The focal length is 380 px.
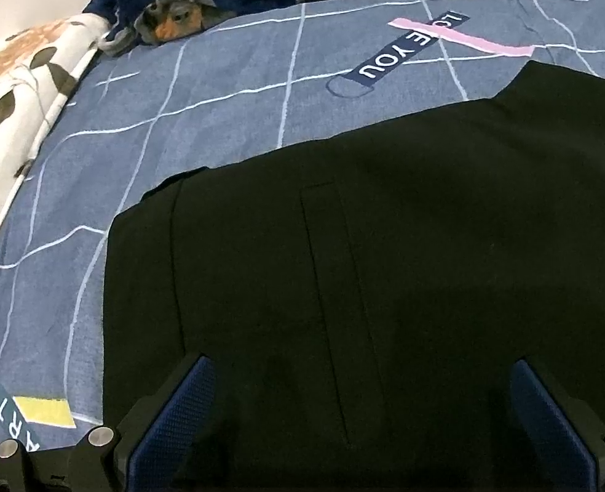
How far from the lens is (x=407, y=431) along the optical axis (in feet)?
0.39

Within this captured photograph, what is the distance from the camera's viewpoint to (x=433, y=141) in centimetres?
17.1

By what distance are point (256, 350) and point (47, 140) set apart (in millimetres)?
417

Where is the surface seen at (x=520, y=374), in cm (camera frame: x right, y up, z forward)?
(6.4, -3.9, 9.5)

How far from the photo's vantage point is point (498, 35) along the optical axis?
256 mm

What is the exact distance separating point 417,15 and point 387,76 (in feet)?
0.36

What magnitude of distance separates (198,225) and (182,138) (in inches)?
5.22

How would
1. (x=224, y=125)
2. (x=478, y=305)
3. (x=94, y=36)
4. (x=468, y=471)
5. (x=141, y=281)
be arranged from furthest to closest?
(x=94, y=36), (x=224, y=125), (x=141, y=281), (x=478, y=305), (x=468, y=471)

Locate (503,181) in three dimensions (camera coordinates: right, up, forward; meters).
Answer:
(0.090, 0.029, 0.151)

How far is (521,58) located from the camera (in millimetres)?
233

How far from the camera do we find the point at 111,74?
1.323 ft

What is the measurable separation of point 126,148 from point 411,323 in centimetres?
27.4

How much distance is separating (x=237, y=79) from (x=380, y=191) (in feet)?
0.68

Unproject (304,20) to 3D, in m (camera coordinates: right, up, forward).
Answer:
(-0.005, 0.227, 0.336)

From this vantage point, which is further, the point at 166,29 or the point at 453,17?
the point at 166,29

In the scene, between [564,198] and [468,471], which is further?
[564,198]

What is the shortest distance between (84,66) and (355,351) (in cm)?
53.6

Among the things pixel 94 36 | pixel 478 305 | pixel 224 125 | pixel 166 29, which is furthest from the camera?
pixel 94 36

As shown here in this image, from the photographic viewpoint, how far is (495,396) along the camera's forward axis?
0.12 m

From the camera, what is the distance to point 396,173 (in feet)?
0.54

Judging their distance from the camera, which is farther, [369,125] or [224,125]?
[224,125]

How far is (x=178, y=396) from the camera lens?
0.305ft

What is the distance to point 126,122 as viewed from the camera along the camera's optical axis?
31.8 centimetres
